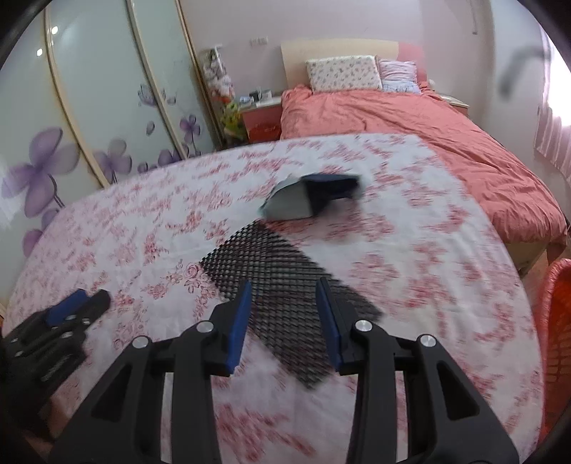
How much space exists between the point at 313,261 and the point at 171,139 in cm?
178.0

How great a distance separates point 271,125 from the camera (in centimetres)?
187.9

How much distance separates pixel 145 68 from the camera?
40.25 inches

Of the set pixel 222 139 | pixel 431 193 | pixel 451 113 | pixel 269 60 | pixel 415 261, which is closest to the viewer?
pixel 415 261

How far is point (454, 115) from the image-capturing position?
3.615 feet

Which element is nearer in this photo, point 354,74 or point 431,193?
point 431,193

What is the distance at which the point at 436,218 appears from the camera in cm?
19.8

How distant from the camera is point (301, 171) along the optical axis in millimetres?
299

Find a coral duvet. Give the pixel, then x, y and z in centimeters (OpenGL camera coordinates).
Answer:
(410, 118), at (80.3, 73.2, -109.1)

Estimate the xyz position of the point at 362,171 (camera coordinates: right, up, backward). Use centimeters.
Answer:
(10.7, 8.4, -27.8)

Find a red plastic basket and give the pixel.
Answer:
(556, 321)

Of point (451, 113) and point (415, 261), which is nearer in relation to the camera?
point (415, 261)

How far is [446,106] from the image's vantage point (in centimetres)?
123.6

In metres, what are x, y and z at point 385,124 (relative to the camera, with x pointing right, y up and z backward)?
(0.577, 0.622, -1.045)

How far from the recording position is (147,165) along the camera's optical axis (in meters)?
1.240

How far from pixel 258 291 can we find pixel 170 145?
5.720 feet

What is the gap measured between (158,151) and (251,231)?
1.544 m

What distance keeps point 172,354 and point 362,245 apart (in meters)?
0.176

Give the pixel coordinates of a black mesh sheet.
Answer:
(271, 257)

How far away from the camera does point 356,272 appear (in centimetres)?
17.8
